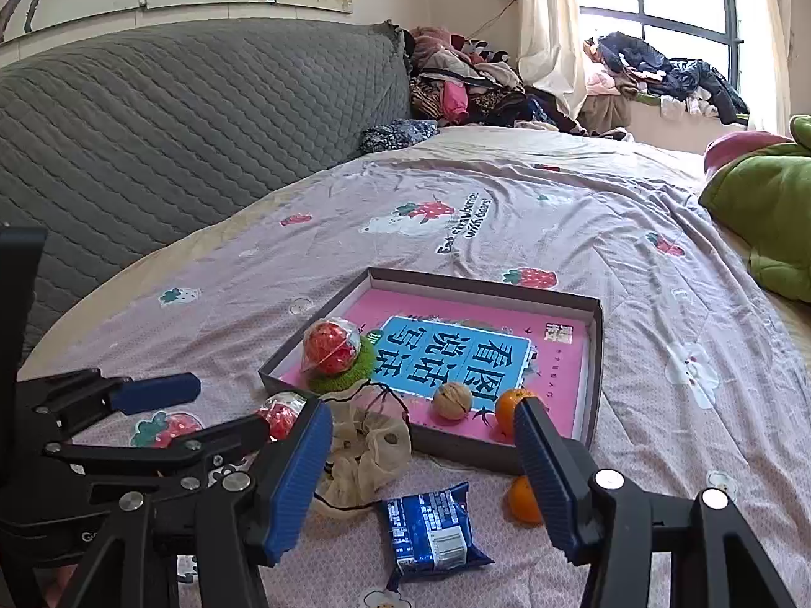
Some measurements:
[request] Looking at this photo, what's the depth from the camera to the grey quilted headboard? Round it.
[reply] 64 cm
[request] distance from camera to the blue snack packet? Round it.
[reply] 21 cm
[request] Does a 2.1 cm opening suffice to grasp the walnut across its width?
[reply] no
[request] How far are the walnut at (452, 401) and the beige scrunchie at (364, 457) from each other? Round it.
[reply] 9 cm
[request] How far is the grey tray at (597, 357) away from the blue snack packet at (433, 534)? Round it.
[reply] 23 cm
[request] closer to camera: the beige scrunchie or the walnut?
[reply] the beige scrunchie
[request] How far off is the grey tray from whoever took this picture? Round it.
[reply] 34 cm
